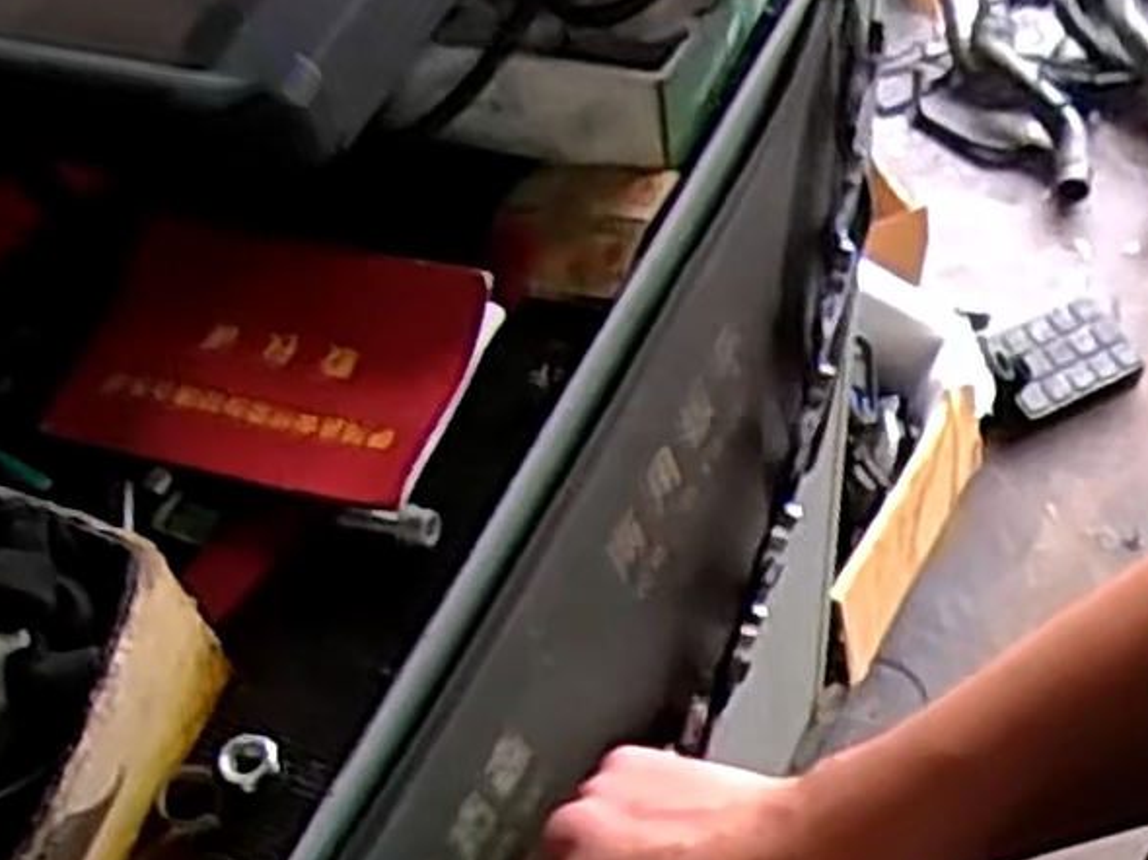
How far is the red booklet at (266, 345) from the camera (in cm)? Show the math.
Opposite edges: (98, 325), (459, 400)
Physical size ~ 13.3 cm
Size in pixels = sqrt((459 - 98)**2 + (400 - 325)**2) = 369 px
Focal length ~ 1530 px
Distance from the camera = focal length * physical size / size in pixels = 1530 * 13.3 / 369 = 55.1 cm
